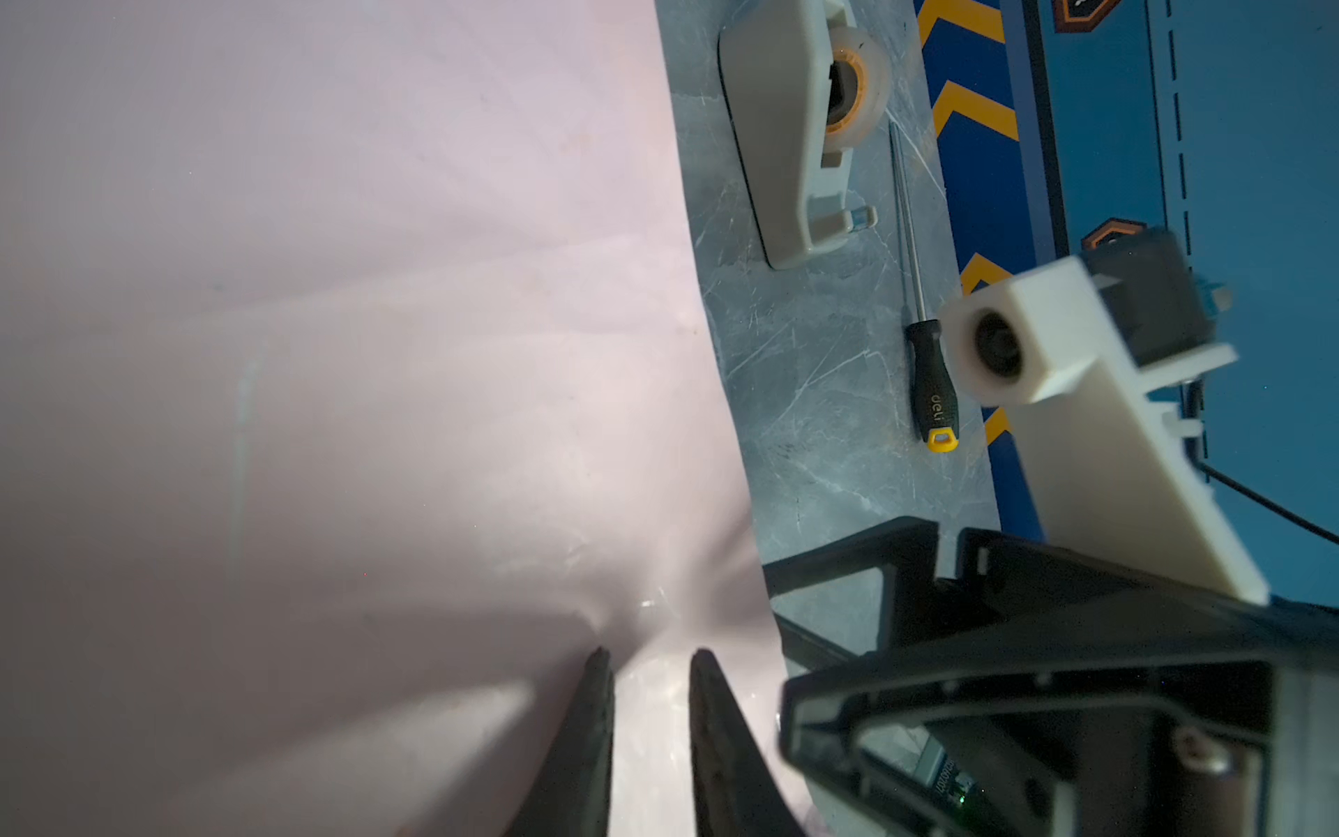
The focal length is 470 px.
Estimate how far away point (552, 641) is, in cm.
8.9
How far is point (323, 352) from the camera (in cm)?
6.2
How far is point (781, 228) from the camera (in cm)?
25.2
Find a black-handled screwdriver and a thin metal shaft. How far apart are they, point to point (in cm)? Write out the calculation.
Black-handled screwdriver: pixel (932, 385), depth ≈ 36.6 cm
Thin metal shaft: pixel (899, 169), depth ≈ 38.3 cm
Difference across the image ≈ 16.6 cm
Depth difference = 38.3 - 36.6 = 1.7 cm
Distance = √(difference across the image² + depth difference²) = √(16.6² + 1.7²) = 16.7 cm
